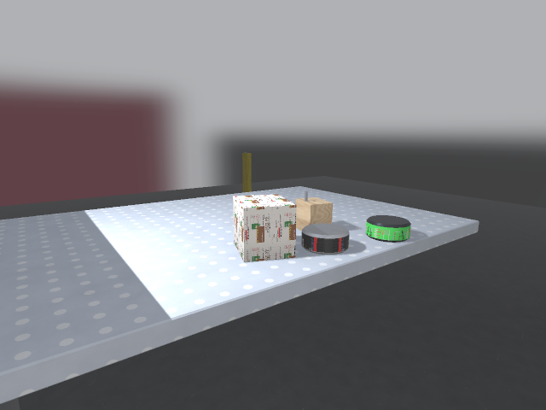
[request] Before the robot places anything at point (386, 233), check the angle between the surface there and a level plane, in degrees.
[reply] 90°
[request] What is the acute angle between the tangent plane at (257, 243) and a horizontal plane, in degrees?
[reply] 90°
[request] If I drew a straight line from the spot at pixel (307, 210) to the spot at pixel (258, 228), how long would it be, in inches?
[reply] 7.1 inches
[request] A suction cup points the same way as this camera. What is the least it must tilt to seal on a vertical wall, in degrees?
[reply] 12°
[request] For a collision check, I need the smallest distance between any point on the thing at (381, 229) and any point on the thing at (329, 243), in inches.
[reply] 2.7 inches
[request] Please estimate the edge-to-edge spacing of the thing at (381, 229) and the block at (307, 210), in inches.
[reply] 2.7 inches
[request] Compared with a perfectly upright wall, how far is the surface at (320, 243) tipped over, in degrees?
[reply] 0°
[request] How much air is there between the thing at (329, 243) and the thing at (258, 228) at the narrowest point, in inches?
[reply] 1.1 inches
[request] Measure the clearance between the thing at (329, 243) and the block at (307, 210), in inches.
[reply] 1.2 inches
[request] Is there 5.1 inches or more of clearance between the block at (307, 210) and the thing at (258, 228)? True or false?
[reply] false
